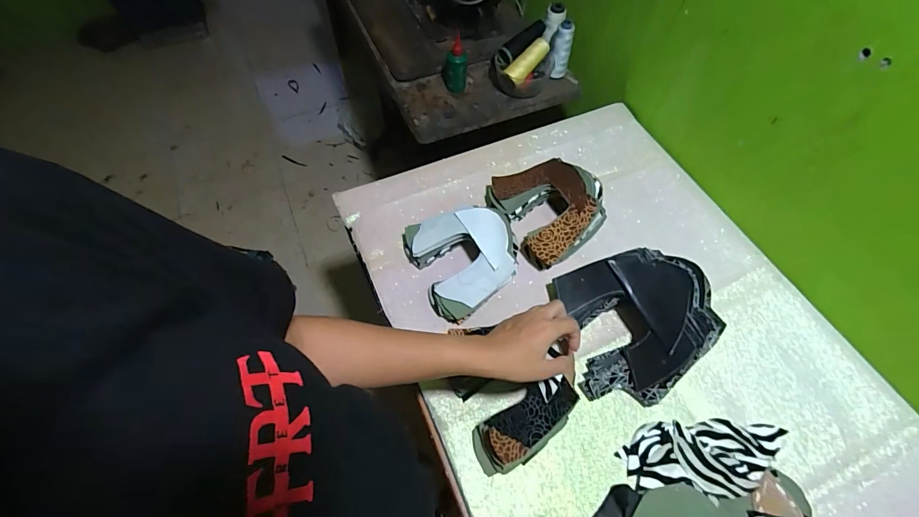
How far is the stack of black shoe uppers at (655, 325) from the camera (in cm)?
56.5
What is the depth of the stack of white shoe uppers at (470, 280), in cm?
63.2
